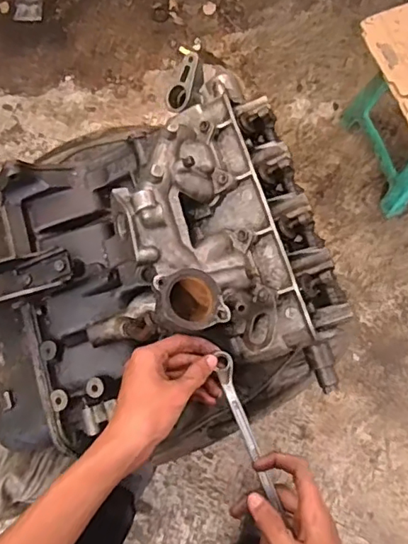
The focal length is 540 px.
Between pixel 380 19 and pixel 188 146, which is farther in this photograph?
pixel 380 19

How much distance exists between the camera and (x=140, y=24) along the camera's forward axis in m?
1.549

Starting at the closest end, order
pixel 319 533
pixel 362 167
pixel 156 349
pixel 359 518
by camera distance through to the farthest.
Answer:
pixel 319 533
pixel 156 349
pixel 359 518
pixel 362 167

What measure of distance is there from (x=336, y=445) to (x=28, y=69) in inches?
50.96

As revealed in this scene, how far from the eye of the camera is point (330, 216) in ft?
4.706

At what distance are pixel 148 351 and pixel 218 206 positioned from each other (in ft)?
0.701

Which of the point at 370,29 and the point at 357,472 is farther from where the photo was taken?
the point at 357,472

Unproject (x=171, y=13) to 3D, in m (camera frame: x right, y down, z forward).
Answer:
(-0.094, -0.763, 1.546)

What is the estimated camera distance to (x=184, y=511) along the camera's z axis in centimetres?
131.1

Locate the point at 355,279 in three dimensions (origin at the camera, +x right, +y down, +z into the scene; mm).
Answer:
(394, 16, 1430)

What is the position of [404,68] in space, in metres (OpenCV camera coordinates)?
(0.392, -0.397, 1.043)

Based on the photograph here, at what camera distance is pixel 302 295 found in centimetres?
61.4

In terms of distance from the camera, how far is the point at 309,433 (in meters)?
1.351

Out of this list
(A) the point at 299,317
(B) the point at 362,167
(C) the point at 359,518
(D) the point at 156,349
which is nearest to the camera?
(D) the point at 156,349

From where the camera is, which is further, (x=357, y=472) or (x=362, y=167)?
(x=362, y=167)

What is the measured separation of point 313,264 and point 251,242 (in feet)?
0.256

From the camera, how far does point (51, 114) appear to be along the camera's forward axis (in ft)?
4.920

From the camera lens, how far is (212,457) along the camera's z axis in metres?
1.339

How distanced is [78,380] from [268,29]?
1.253m

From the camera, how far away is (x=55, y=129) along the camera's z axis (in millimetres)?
1496

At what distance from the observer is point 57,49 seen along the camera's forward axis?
59.89 inches

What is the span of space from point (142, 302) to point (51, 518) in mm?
260
